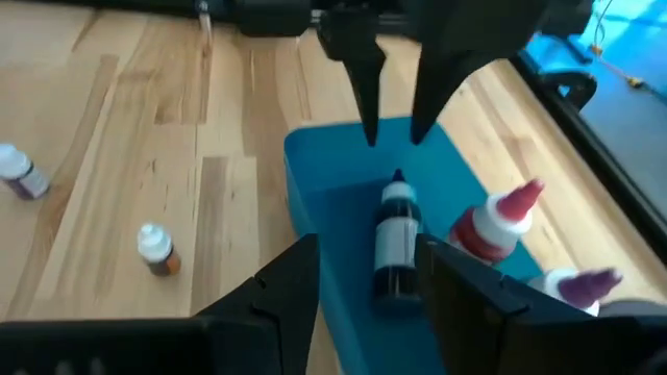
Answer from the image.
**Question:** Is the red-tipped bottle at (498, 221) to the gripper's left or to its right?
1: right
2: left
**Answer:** 1

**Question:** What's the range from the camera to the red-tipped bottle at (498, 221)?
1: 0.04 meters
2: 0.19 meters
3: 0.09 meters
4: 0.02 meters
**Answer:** 2

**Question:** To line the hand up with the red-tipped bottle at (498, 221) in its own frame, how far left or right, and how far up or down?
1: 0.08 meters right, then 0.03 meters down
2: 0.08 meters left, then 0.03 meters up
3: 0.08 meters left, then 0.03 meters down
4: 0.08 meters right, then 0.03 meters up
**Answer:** 1

